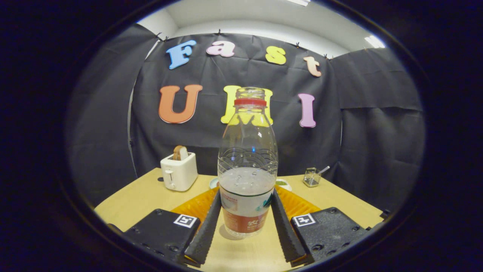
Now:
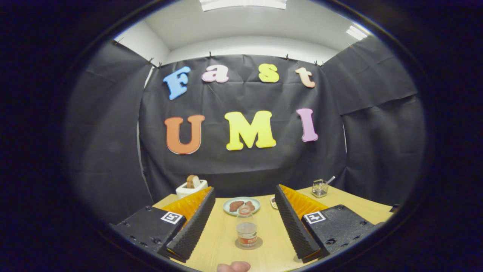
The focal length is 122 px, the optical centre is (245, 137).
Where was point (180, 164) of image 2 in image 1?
[169, 134]
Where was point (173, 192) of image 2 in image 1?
[158, 163]
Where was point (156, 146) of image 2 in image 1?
[147, 114]
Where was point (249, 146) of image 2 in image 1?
[245, 122]
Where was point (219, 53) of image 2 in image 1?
[229, 31]
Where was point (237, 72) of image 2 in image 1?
[244, 50]
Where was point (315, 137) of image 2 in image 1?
[313, 124]
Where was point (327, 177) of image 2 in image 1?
[320, 167]
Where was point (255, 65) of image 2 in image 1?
[263, 46]
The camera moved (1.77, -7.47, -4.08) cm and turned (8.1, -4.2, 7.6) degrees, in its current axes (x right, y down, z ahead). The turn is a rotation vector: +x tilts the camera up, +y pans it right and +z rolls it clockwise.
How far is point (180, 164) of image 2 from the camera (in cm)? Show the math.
In image 1: (169, 134)
Lens distortion: too large to triangulate
Depth by eye ≈ 73.8 cm
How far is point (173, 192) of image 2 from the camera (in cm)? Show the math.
In image 1: (158, 163)
Lens distortion: too large to triangulate
Depth by eye ≈ 71.3 cm
